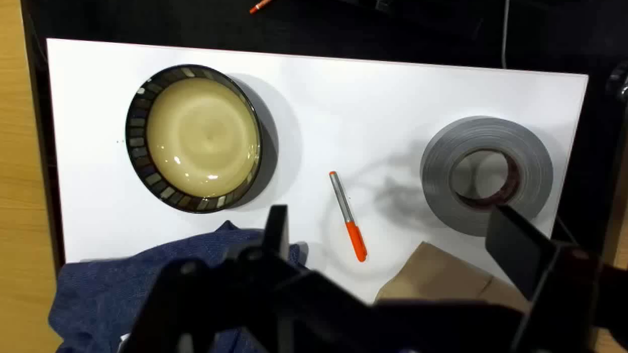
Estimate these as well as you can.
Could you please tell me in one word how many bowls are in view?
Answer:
One
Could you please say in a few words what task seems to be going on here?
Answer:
Possibly picking up tabletop objects
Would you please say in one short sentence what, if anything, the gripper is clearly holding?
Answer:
The gripper doesn't appear to be holding anything.
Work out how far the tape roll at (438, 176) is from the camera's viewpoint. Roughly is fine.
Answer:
458 mm.
